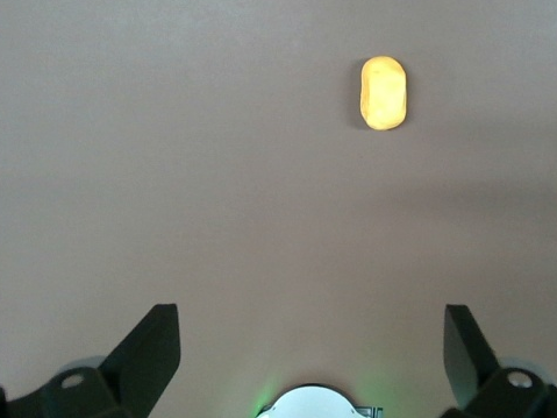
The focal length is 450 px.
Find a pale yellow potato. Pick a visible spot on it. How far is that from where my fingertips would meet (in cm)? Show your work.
Where the fingertips would meet: pixel (312, 335), depth ≈ 16.4 cm
Pale yellow potato: pixel (381, 75), depth ≈ 55.8 cm
Forward = object depth − fingertip depth = 55.8 − 16.4 = 39.4 cm
Right of the fingertips ≈ 6.1 cm
Down from the fingertips ≈ -17.3 cm
Straight-line distance = √(forward² + right² + down²) = √(39.4² + 6.1² + (-17.3)²) = 43.5 cm
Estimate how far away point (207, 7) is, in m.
0.589
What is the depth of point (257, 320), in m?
0.686
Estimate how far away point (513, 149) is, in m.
0.613
